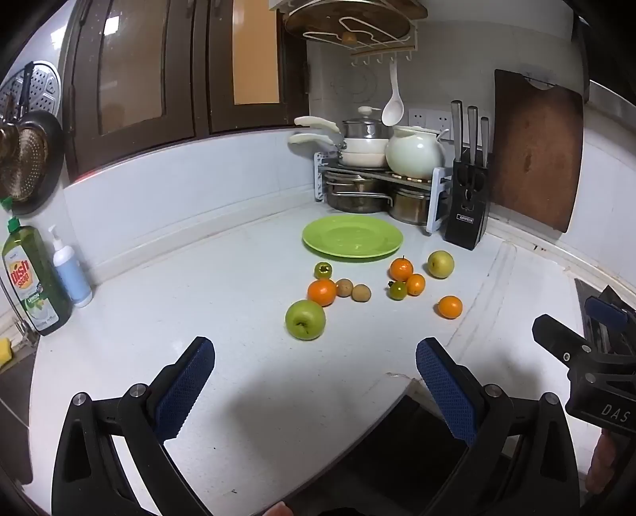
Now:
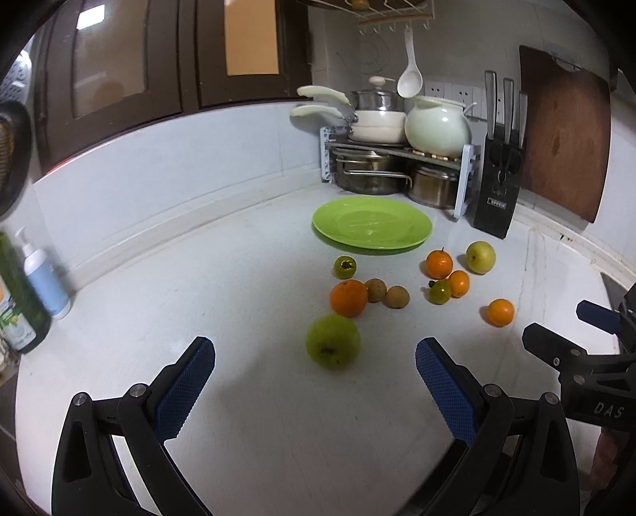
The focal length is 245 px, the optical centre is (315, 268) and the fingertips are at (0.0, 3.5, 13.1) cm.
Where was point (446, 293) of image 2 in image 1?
[403, 291]
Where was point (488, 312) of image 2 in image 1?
[439, 307]
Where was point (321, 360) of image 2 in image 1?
[294, 333]
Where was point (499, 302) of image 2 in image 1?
[449, 298]
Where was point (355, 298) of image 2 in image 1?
[325, 292]
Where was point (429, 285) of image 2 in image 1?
[389, 285]
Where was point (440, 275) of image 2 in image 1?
[401, 278]
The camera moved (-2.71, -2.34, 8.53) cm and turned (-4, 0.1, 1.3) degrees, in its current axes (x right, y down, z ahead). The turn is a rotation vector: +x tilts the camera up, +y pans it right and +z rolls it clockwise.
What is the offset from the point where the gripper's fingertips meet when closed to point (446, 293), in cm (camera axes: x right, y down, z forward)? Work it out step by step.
Match in image 1: (403, 291)
Lens distortion: too large to triangulate
Depth ≈ 26.0 cm
Right of the camera ≈ 15.6 cm
Down from the camera ≈ 2.9 cm
Offset = (right, down, depth) − fingertips = (15.6, 2.9, 26.0) − (0.0, 3.5, 13.1) = (15.6, -0.6, 12.9) cm
Between the fingers? no
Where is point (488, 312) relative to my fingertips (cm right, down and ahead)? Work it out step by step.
Match in image 1: (439, 307)
Lens distortion: too large to triangulate
Depth ≈ 23.3 cm
Right of the camera ≈ 20.5 cm
Down from the camera ≈ 5.2 cm
Offset = (right, down, depth) − fingertips = (20.5, 5.2, 23.3) − (0.0, 3.5, 13.1) = (20.5, 1.7, 10.2) cm
Between the fingers? no
